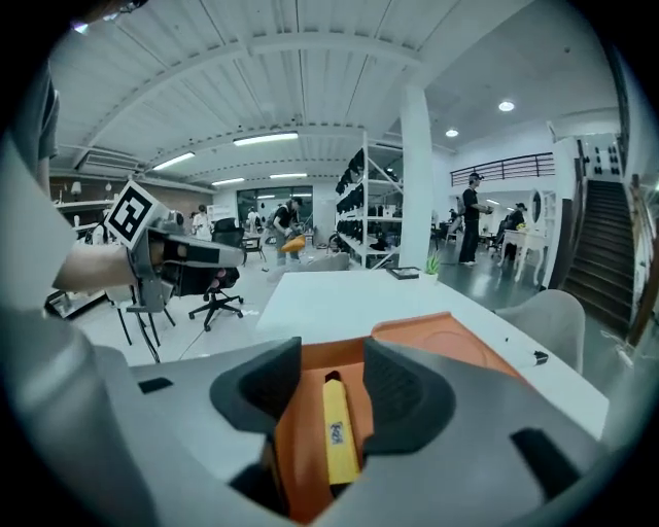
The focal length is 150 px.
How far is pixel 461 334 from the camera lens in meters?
0.17

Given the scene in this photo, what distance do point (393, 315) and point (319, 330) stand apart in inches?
7.28

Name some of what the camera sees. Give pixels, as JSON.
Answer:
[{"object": "yellow utility knife", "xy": [339, 431]}]

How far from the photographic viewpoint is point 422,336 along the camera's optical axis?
185 millimetres

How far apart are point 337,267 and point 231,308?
1741mm

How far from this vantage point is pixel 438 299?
0.42 metres

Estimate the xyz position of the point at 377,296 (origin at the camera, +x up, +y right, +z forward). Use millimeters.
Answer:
(-100, 135, 456)

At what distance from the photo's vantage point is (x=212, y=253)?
0.17 meters

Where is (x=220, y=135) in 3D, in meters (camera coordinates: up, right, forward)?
(2.656, -2.307, 2.234)

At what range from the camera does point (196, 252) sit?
15.5 cm

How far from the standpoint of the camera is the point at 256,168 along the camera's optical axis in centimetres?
451.7

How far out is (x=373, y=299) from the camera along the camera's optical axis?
17.53 inches

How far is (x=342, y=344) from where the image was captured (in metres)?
0.20

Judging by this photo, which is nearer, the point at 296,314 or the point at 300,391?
the point at 300,391

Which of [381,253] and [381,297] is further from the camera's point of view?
[381,253]

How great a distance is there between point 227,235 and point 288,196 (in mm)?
4057

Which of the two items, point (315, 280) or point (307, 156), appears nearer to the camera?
point (315, 280)

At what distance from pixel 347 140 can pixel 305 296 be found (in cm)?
416.9
